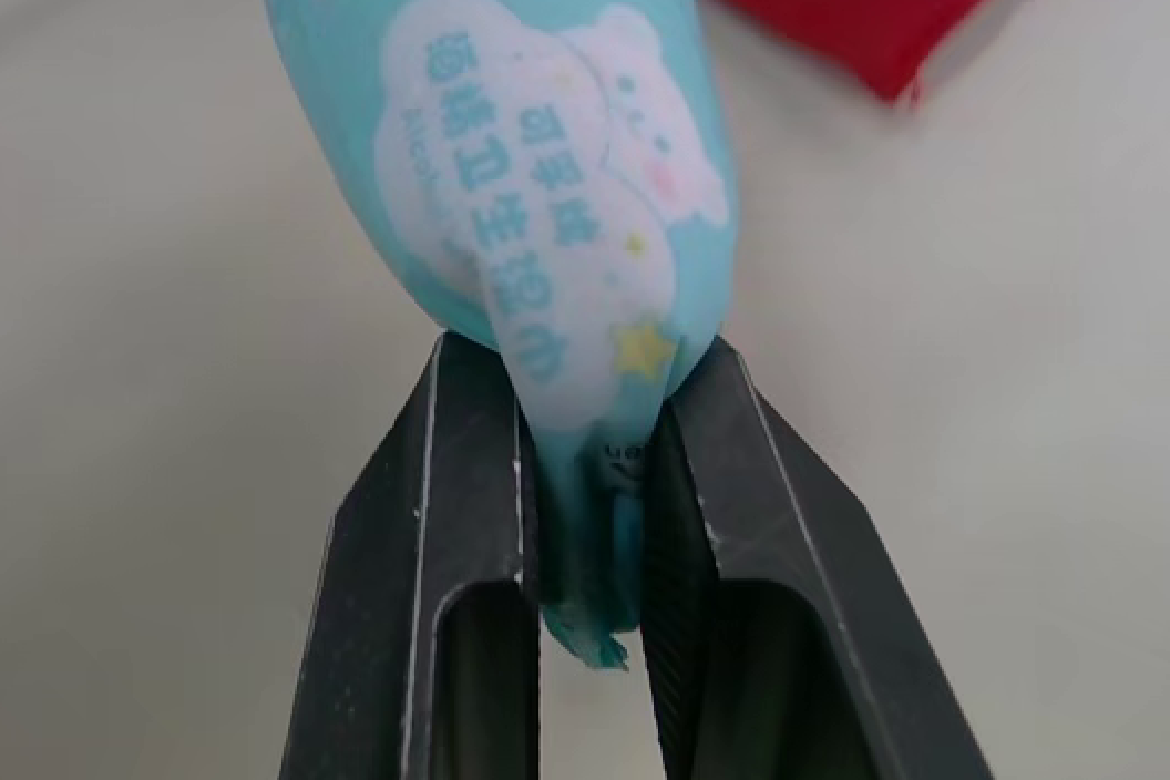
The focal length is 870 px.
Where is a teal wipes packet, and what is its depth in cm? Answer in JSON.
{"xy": [524, 178], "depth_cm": 6.5}
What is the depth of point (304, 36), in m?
0.072
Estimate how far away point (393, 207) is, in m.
0.068
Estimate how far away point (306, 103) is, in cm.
7.3
